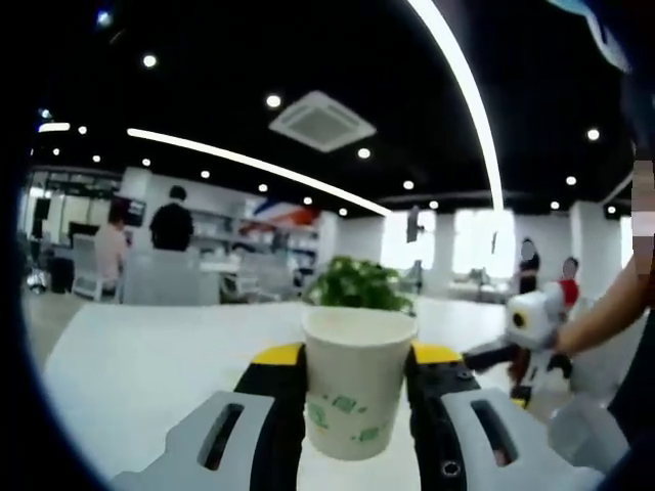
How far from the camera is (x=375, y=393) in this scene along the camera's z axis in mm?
80

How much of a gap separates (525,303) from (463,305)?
157.3cm

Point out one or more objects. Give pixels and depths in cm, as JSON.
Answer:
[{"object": "upright paper cup", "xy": [357, 378], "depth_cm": 7.8}]

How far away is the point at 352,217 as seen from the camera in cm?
702.6

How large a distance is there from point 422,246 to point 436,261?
0.574 meters

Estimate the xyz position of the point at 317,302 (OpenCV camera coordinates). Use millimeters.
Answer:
(-191, 297, 1258)

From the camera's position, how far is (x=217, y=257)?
4.299 m

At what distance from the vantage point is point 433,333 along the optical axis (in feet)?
2.873

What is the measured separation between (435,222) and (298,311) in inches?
200.71

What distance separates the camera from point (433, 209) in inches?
216.03

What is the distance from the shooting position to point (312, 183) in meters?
4.335

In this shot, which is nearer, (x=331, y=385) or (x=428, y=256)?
(x=331, y=385)

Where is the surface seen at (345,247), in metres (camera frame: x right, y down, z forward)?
(-0.148, -0.161, 7.004)

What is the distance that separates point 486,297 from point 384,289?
103.25 inches

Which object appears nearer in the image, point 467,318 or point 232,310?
point 232,310

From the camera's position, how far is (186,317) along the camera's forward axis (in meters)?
0.679

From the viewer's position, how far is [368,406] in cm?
7.9
